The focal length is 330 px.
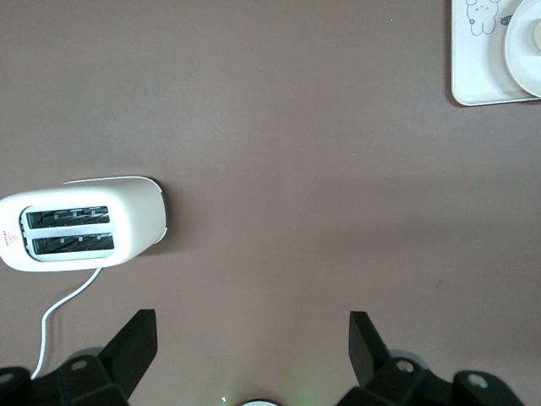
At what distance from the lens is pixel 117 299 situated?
2.238ft

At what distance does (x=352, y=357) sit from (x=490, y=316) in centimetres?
68.2

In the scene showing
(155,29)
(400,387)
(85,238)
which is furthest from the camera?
(155,29)

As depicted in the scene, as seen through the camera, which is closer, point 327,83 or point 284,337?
point 327,83

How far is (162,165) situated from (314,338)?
470 millimetres

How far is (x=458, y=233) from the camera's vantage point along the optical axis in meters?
0.643

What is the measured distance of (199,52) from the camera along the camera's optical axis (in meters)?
0.597

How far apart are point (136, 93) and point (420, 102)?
1.740 ft

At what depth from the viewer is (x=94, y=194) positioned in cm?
48.4

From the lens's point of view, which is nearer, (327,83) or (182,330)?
(327,83)

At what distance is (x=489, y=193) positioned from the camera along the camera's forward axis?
2.060ft

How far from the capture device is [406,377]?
3.91 inches

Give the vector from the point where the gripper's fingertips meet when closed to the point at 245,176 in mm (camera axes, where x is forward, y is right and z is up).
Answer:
(469, -43, 121)

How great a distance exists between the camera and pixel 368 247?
0.651m

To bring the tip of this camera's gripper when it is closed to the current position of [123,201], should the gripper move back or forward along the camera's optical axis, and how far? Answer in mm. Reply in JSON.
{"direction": "forward", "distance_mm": 324}

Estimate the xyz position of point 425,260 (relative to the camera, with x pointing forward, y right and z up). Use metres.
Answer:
(0.653, 0.305, -0.109)

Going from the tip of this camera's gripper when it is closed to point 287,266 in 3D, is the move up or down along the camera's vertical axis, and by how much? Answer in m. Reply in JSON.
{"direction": "down", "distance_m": 0.059}

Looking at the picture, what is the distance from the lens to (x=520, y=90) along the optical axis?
0.595m

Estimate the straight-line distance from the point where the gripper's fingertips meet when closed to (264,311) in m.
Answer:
0.538

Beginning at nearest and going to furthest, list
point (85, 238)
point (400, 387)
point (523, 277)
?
1. point (400, 387)
2. point (85, 238)
3. point (523, 277)

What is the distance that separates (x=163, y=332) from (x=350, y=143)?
1.794ft

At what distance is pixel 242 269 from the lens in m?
0.665

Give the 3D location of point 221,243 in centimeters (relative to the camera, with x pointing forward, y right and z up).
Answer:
(65.7, -10.3, -7.3)

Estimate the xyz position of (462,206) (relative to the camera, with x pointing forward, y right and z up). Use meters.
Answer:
(0.634, 0.369, 0.000)

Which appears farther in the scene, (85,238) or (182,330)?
(182,330)

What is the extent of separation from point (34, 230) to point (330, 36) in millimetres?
590

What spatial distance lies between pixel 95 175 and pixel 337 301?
0.546 m
